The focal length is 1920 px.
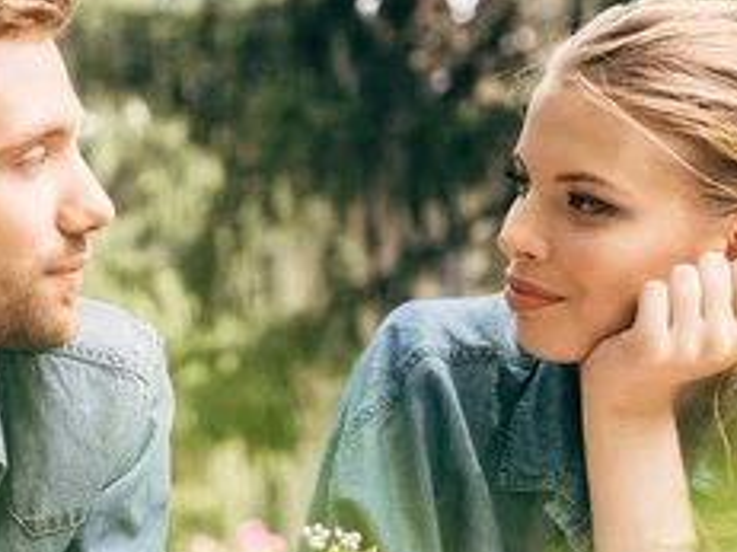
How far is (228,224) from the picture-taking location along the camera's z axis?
9667 mm

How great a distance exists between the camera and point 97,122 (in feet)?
41.3

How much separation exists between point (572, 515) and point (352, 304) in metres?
6.06

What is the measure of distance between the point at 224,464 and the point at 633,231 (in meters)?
9.51

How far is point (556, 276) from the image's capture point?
10.2 ft

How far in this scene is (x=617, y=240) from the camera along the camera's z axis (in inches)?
122

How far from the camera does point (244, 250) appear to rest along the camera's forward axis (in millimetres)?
9774

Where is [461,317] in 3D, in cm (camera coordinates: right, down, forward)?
(16, 7, 341)

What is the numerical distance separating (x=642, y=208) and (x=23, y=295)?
99 centimetres

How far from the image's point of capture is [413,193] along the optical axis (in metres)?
8.82

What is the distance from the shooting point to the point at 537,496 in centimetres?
324

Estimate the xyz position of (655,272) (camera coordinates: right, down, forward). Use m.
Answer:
(0.45, 0.00, 3.12)

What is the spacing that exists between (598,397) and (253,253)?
6.81m

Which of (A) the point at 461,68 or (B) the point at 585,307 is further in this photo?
(A) the point at 461,68

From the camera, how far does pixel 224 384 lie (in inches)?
380

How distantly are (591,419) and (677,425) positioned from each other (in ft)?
1.13

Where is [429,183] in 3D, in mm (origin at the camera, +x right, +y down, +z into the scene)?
(271, -418, 8797)

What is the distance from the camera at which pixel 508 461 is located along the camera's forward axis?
326 centimetres

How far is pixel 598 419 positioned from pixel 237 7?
6758mm

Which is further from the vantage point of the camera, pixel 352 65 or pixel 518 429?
pixel 352 65

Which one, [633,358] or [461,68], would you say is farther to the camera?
[461,68]
